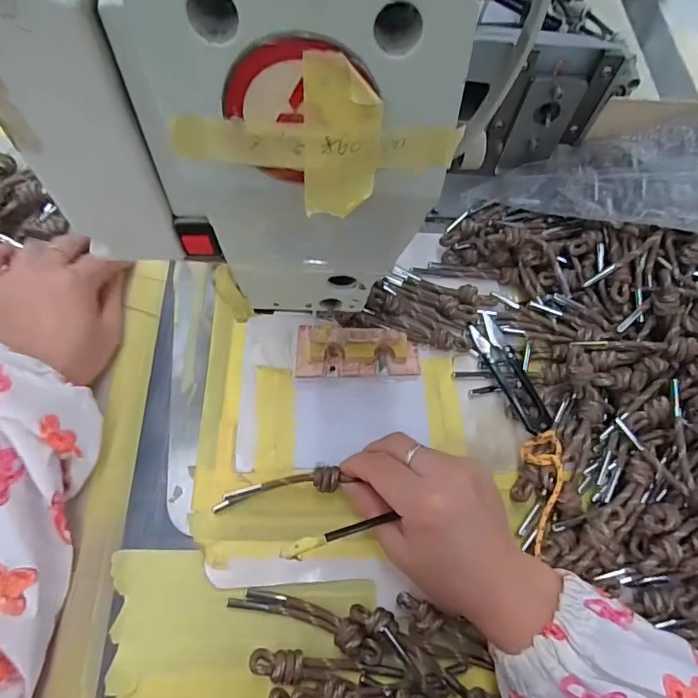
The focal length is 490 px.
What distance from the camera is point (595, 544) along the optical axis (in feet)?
0.929

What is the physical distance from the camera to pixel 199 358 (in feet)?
1.126

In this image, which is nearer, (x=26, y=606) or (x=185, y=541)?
(x=26, y=606)

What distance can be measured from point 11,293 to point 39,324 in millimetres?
27

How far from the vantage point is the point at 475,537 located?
25.2 cm

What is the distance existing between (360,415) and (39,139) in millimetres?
233

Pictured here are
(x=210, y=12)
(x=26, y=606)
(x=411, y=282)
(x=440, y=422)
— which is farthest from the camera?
(x=411, y=282)

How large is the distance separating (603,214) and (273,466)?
299 mm

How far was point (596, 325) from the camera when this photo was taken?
1.137ft

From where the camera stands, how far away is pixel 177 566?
11.21 inches

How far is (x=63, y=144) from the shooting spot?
170 mm

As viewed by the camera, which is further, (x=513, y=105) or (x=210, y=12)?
(x=513, y=105)

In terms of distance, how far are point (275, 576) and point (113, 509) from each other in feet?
0.353

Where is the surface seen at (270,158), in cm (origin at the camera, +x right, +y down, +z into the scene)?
(-2.6, -6.3, 16.3)

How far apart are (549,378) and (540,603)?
15.3 centimetres

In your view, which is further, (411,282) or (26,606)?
(411,282)

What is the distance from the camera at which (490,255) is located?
0.379m

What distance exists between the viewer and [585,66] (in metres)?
0.362

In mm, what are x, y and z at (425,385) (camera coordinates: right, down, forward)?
(55, 26, 345)

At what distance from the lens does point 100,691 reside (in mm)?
257

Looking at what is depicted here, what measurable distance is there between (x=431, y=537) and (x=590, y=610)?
0.087m

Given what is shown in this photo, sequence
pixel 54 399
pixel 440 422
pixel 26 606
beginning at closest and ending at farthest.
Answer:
pixel 26 606 → pixel 54 399 → pixel 440 422

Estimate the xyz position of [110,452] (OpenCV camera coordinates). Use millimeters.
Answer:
(-153, 67, 313)
